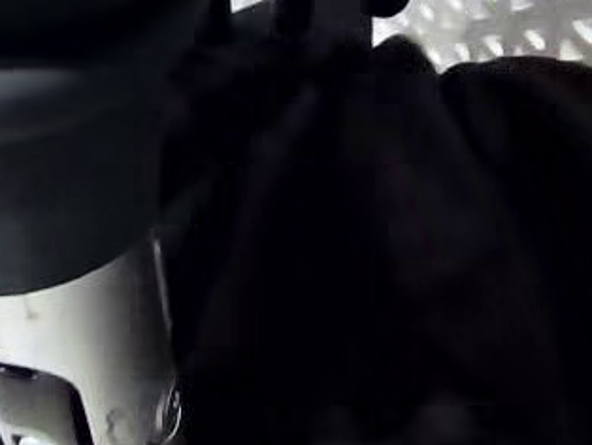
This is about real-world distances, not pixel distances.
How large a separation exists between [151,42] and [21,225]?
2.3 cm

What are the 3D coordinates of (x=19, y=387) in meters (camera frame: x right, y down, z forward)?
(-0.032, 0.019, 0.066)

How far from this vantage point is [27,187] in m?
0.06

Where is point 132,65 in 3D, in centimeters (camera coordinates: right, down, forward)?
(-1.6, -1.5, 5.2)

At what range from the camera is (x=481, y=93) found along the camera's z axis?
0.15 m

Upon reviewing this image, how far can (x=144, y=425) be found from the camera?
0.08 meters

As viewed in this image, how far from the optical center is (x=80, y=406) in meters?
0.07

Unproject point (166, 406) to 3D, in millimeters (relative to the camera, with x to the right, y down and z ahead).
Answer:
(-18, 25, 79)

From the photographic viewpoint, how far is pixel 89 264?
0.202ft

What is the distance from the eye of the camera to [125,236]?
0.206 ft

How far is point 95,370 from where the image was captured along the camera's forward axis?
67mm

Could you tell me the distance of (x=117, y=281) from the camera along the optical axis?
0.210 feet

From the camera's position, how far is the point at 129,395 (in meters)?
0.07

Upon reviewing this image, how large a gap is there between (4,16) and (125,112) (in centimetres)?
1.5

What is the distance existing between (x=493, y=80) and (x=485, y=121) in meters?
0.01
